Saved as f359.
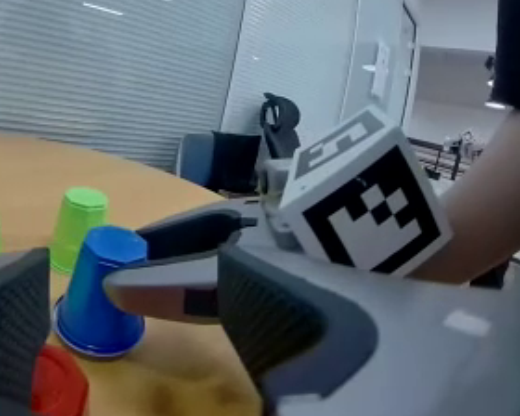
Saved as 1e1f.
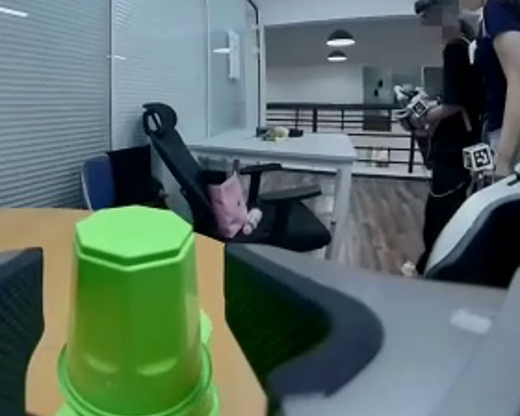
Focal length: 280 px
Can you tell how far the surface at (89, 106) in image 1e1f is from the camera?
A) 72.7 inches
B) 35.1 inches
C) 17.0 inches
B) 35.1 inches
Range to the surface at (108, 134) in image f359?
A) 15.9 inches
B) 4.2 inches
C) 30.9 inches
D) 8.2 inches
C) 30.9 inches
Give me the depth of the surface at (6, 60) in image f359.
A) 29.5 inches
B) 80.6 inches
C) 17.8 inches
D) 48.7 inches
C) 17.8 inches
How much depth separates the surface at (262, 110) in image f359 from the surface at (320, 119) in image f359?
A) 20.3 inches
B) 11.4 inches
A) 20.3 inches
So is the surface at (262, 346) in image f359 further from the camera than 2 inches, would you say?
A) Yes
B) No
A) Yes
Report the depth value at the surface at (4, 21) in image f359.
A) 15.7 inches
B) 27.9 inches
A) 15.7 inches
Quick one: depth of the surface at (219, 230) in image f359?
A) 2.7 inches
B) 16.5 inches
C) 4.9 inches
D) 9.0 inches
D) 9.0 inches
